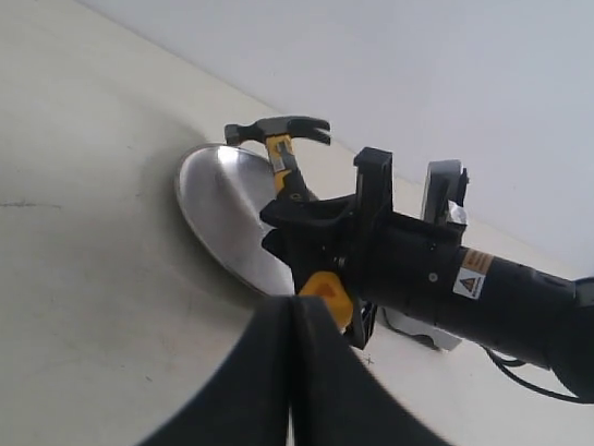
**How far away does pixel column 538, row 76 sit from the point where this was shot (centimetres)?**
About 73.7 cm from the camera.

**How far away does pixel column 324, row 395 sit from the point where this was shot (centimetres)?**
About 7.9 cm from the camera.

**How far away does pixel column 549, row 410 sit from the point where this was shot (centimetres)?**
About 59.9 cm from the camera.

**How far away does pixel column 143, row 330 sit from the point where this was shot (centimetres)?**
About 34.5 cm from the camera.

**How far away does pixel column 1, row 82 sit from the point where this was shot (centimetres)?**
About 42.4 cm from the camera.

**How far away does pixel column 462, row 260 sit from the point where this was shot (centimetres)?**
About 30.8 cm from the camera.

